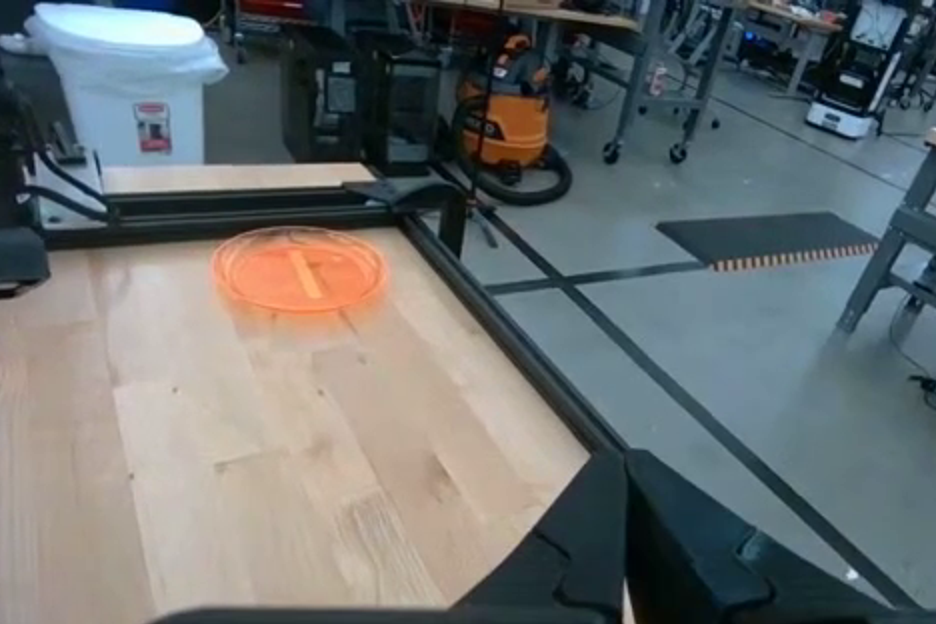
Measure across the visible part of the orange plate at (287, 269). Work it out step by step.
Physical span: about 14.9 cm
Edge pixels: (213, 270), (385, 270)
Span in pixels = 385 - 213 = 172 px
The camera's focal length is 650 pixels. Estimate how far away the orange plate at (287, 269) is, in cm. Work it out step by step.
Distance from the camera = focal length * physical span / span in pixels = 650 * 14.9 / 172 = 56.3 cm
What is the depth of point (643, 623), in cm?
8.9
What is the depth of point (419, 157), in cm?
270.4
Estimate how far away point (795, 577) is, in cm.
6.4
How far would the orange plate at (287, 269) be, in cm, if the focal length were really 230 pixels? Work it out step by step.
Distance from the camera = focal length * physical span / span in pixels = 230 * 14.9 / 172 = 19.9 cm
